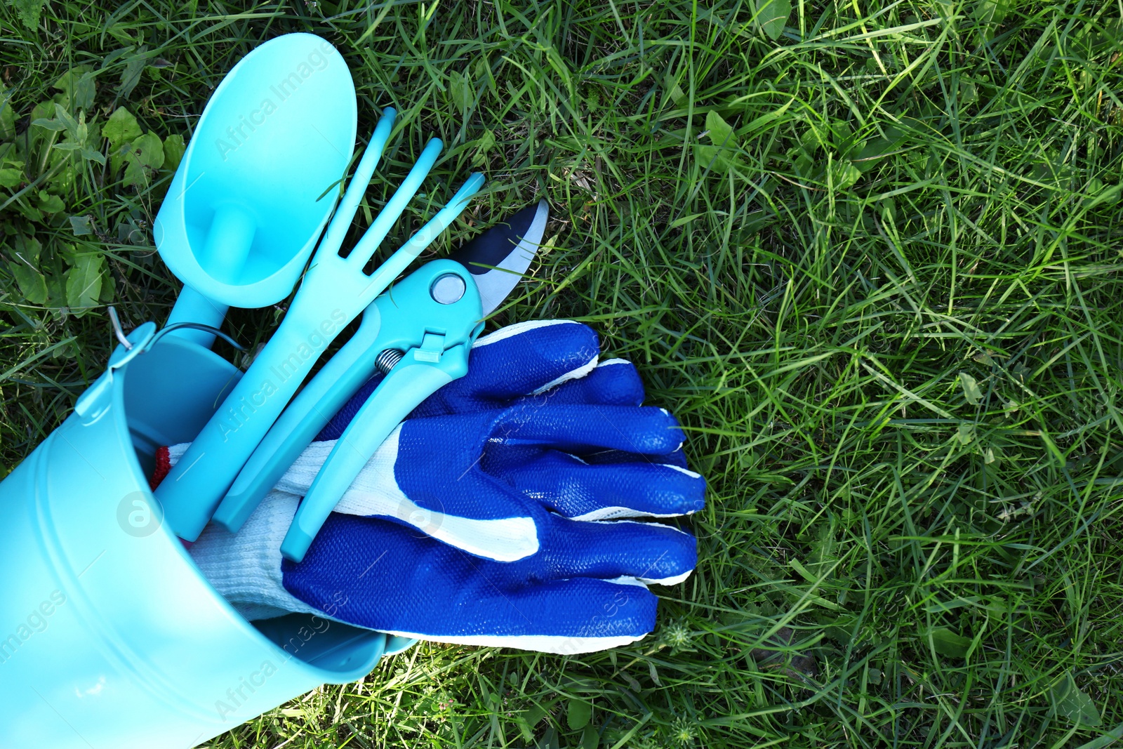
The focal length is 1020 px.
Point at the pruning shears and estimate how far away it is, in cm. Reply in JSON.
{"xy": [409, 368], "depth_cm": 44.3}
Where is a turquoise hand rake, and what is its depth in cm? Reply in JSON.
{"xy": [301, 336], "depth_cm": 45.1}
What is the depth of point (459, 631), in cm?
42.6
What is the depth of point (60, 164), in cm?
45.3
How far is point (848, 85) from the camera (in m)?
0.464
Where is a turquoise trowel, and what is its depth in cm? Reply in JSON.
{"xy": [258, 180], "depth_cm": 46.4}
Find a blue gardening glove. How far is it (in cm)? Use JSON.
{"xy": [518, 446], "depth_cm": 45.5}
